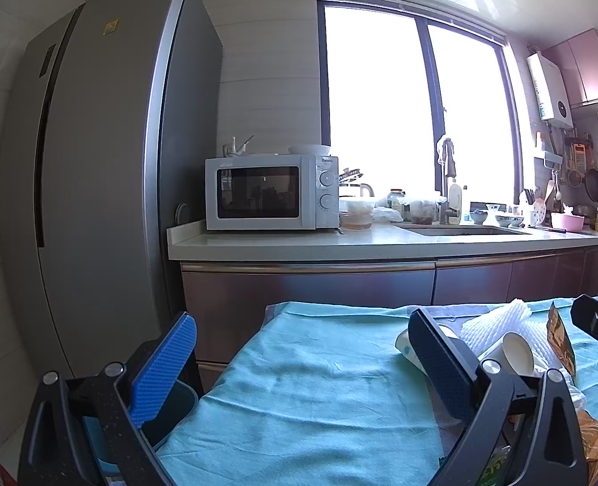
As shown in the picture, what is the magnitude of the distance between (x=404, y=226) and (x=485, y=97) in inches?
47.59

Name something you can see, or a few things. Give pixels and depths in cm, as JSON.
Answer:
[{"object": "bin", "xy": [179, 398], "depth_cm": 31.8}, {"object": "teal tablecloth", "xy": [308, 389], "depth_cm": 26.3}, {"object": "paper cup", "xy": [514, 353], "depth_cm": 16.3}]

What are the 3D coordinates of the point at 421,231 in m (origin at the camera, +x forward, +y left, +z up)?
(1.103, -0.551, 0.051)

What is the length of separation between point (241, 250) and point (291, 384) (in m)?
0.448

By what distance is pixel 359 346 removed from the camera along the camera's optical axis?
35.1cm

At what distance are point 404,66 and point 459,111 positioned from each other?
1.463 feet

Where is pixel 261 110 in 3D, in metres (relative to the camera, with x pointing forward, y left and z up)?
(1.150, 0.179, 0.632)

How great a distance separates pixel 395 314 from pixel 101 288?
74.8 cm

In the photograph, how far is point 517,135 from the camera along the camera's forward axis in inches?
50.16

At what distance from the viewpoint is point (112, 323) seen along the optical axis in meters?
0.612

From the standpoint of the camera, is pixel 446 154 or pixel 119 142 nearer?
pixel 119 142

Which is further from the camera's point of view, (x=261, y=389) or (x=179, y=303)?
(x=179, y=303)

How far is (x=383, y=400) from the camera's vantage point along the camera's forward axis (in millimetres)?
237

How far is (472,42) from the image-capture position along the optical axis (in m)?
1.170

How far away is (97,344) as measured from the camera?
62.6 centimetres

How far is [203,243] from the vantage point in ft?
2.297

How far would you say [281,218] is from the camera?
85.9cm

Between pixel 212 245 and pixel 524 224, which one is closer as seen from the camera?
pixel 212 245
